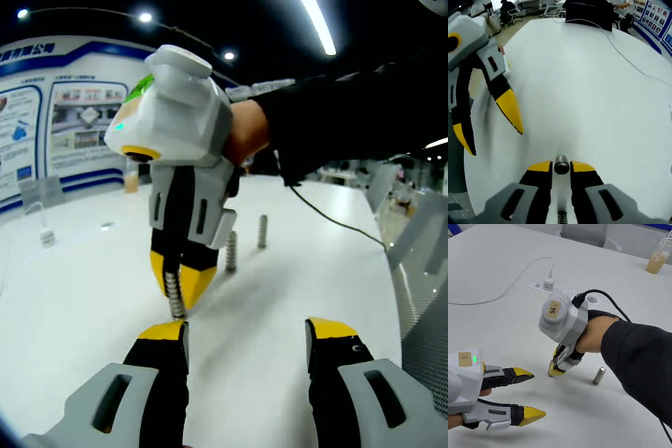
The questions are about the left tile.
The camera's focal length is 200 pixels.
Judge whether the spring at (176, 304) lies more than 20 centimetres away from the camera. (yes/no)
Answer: No
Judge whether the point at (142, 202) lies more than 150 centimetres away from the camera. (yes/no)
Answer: No
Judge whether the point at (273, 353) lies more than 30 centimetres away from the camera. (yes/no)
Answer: No
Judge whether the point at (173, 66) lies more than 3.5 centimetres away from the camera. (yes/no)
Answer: Yes
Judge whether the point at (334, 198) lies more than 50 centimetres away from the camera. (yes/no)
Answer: Yes
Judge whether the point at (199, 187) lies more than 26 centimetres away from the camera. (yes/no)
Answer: No
